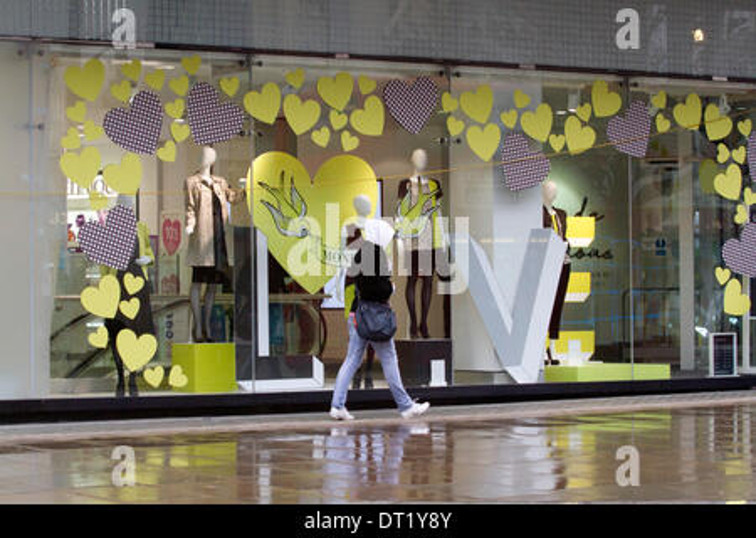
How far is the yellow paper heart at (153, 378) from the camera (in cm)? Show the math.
Edges: (154, 365), (154, 388)
Real size ≈ 23.9 cm
Apparent size = 388 - 365 = 23 px
Focal length ≈ 1500 px
Distance from the camera = focal length × real size / apparent size = 1500 × 23.9 / 23 = 1558.7 cm
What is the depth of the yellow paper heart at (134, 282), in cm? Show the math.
Edges: (128, 270), (128, 296)
Real size ≈ 27.3 cm
Apparent size = 296 - 270 = 26 px
Distance from the camera = focal length × real size / apparent size = 1500 × 27.3 / 26 = 1575.0 cm
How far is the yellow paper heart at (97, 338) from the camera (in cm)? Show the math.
Edges: (101, 325), (101, 349)
Real size ≈ 23.6 cm
Apparent size = 349 - 325 = 24 px
Distance from the camera = focal length × real size / apparent size = 1500 × 23.6 / 24 = 1475.0 cm
